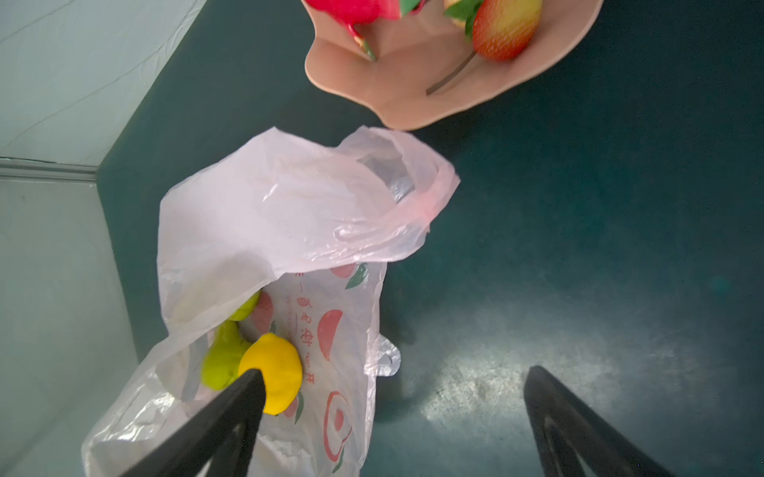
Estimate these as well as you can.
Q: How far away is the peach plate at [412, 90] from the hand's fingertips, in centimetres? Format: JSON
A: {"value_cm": 19.7}
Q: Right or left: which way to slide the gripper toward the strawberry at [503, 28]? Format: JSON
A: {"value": "right"}
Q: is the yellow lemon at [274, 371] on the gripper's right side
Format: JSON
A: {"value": false}
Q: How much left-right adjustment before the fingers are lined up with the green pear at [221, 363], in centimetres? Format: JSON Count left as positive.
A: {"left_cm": 21.5}
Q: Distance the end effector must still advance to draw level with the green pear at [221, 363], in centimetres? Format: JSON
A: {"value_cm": 17.5}
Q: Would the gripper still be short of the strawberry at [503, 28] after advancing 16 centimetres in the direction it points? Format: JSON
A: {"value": false}
